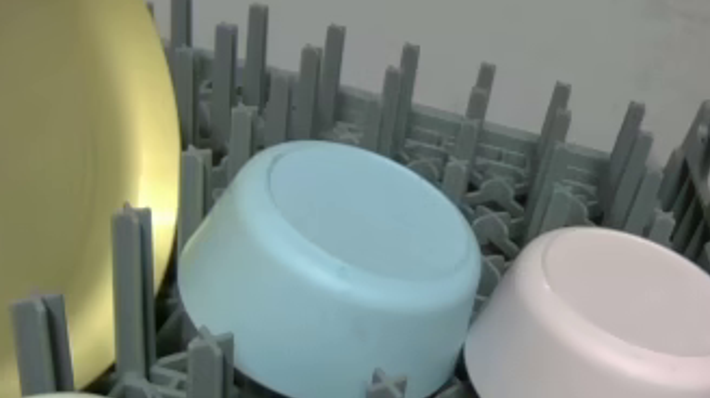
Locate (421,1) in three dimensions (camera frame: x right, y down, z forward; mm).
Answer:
(55, -158, 575)

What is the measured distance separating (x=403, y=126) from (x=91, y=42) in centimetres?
24.2

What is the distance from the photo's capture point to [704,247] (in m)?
0.39

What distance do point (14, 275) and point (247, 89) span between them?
0.27m

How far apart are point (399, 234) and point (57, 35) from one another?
0.506 ft

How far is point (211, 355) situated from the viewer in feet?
0.70

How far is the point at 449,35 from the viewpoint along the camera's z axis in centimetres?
58.0

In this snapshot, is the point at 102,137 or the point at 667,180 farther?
the point at 667,180

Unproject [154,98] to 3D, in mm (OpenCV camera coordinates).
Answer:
(-85, -44, 336)

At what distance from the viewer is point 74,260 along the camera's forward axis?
0.31 metres

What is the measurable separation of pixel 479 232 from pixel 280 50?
0.904 feet

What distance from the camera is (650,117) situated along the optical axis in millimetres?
562

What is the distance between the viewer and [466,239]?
28.1 centimetres

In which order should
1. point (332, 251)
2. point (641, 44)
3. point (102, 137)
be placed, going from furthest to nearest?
point (641, 44) → point (102, 137) → point (332, 251)

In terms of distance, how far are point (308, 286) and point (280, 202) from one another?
0.03 meters

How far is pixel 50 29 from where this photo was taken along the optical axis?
299mm

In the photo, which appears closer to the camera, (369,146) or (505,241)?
(505,241)

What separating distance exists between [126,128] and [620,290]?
22.1 centimetres

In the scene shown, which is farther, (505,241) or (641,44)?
(641,44)

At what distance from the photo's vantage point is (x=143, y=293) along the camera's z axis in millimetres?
282

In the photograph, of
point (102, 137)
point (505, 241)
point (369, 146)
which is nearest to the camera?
point (102, 137)

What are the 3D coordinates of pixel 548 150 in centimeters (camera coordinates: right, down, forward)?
(13.6, -3.5, 48.1)

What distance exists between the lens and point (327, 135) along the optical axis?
52.4 cm
